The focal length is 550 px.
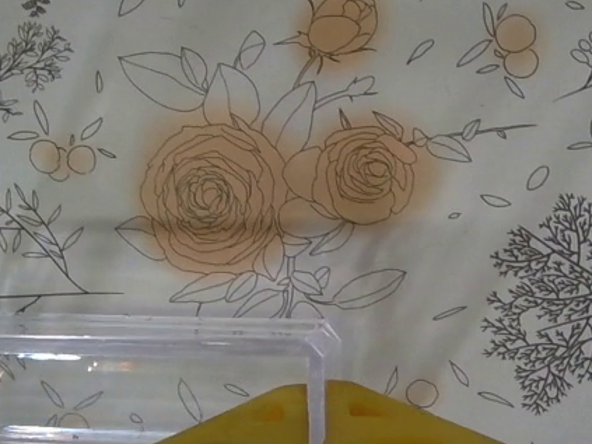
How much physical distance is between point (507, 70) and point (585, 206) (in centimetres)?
4.1

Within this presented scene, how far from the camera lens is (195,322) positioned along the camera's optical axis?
15.3 centimetres

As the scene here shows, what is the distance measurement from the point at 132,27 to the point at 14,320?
0.291 ft

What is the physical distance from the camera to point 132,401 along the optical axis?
0.156 meters

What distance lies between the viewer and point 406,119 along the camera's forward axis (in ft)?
0.466

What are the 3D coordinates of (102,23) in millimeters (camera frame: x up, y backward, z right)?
(54, -147, -52)

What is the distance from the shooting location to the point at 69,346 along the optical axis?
156mm

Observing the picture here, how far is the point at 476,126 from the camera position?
140mm

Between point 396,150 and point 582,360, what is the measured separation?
2.94 inches

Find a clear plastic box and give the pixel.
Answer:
[97, 392]

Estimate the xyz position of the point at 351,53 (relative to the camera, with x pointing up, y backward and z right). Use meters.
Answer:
(0.044, -0.142, 0.015)

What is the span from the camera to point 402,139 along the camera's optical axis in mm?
143

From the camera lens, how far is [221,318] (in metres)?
0.152

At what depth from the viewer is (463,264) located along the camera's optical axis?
5.68 inches

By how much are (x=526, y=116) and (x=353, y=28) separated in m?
0.051
